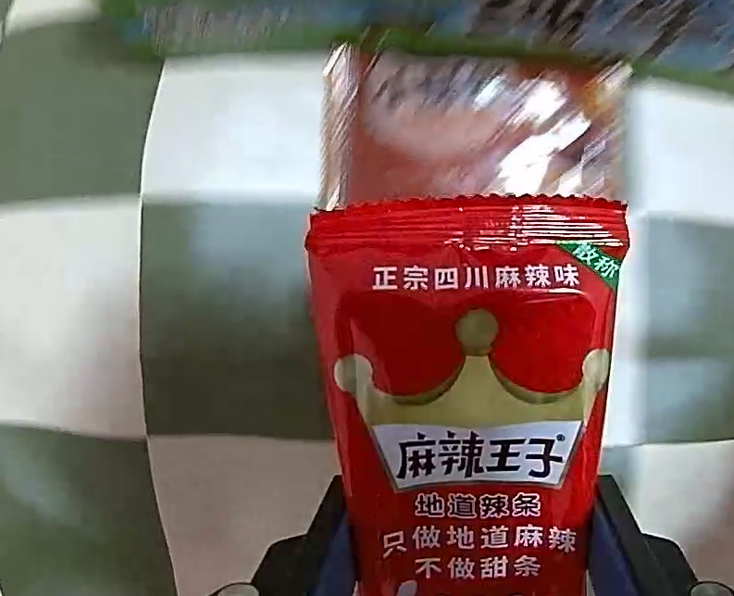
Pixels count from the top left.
**Let me know the depth of point 195,166. Report lengths in millimetres. Just the number.**
180

**From the camera, how far is point 268,499 (millimetres)? Just the number.**
173

**Measure the straight-line distance from point 195,166 to point 174,14. Report lengths in millimetres. Just the number.**
52

**Give me the difference in range between point 95,215 and point 174,14, the first being farther. Report lengths in millimetres. Just the number.**
35

**Give the depth of point 428,223 relative to the camera. Report lengths in millimetres. Just the number.**
98

